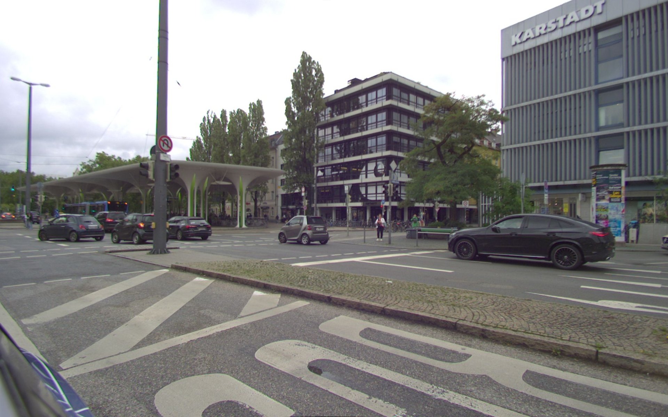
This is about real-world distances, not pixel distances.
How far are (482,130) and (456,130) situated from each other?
1.98 meters

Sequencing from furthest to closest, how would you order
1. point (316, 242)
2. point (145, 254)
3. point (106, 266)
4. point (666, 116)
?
point (666, 116) > point (316, 242) > point (145, 254) > point (106, 266)

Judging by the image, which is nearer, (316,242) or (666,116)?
(316,242)

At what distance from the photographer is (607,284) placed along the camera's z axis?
7.48 m

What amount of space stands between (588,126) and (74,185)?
236 feet

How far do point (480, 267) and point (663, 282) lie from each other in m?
3.83

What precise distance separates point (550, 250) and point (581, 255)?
2.47 ft

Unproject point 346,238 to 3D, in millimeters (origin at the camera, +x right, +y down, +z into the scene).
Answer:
(1322, 2233, 25709)

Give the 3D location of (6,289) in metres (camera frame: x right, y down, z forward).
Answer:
(-6.14, 1.53, 6.61)

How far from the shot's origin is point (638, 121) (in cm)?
2754

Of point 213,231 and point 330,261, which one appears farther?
point 213,231

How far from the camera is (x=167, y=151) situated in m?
12.3

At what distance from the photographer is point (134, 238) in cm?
1706

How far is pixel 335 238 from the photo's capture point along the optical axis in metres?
18.3

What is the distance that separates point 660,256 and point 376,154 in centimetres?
3911

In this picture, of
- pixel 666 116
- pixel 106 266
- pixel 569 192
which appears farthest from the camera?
pixel 569 192

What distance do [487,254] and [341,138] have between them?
47.6 m

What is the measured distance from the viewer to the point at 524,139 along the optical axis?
3450 centimetres

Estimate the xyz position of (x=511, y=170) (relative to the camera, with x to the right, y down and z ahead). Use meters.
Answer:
(18.73, -3.69, 35.64)

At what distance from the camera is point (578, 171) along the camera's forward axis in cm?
3083

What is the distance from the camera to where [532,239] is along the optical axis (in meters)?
10.4

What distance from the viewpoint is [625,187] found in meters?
17.5

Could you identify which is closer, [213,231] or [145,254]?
[145,254]
